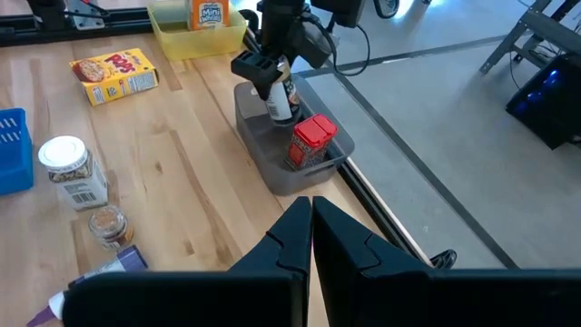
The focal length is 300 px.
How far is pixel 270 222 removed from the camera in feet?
1.472

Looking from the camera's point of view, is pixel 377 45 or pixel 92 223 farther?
pixel 377 45

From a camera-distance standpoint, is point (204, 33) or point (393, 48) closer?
point (204, 33)

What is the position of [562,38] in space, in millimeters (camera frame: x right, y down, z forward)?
(1896, -860, 2029)

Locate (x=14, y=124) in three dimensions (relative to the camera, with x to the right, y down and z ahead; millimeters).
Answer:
(-386, -54, 413)

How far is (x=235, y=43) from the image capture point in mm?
658

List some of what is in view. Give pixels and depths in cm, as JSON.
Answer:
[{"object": "red box", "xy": [311, 141], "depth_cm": 45.1}]

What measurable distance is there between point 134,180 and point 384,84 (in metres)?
2.150

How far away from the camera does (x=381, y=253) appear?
6.4 centimetres

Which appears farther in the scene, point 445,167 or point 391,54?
point 391,54

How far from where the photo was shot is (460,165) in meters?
1.886

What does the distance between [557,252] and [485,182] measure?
507 mm

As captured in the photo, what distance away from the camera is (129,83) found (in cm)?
52.3

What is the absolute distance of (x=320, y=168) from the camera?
0.450m

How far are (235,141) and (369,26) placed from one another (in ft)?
8.855

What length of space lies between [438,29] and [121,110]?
337.0 centimetres

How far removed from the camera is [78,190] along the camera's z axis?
0.363 meters

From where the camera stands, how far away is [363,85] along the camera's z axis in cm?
219.0
